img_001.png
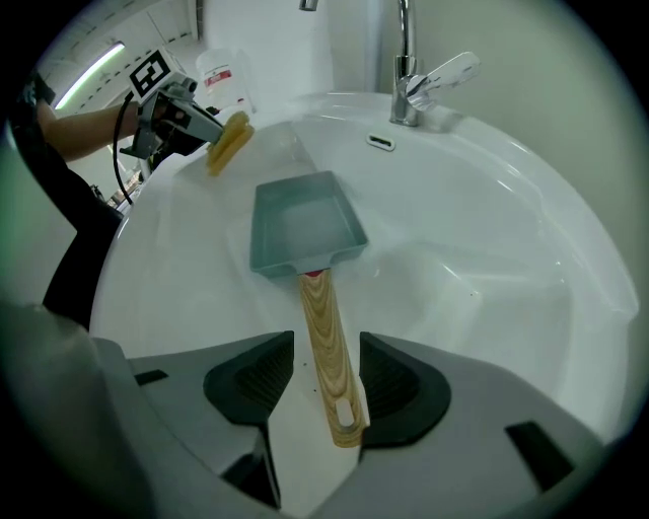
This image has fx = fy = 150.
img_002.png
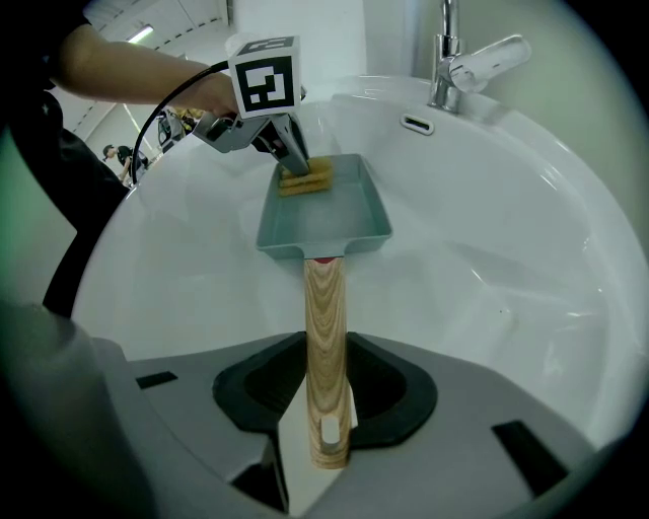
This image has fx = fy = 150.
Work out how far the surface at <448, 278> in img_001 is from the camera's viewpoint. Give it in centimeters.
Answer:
17.7
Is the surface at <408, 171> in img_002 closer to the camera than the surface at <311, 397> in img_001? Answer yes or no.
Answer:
No.
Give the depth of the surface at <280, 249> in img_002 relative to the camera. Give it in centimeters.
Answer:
17.1
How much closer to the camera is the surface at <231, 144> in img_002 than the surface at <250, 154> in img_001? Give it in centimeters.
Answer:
18.2
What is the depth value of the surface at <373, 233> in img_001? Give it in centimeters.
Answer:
23.7
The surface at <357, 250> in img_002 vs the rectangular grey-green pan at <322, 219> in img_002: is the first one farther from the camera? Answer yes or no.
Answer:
No.
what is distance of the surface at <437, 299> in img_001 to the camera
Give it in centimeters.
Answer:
16.7
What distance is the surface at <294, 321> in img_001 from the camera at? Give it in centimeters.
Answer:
18.0
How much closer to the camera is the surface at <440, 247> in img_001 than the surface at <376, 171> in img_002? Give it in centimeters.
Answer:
5.7
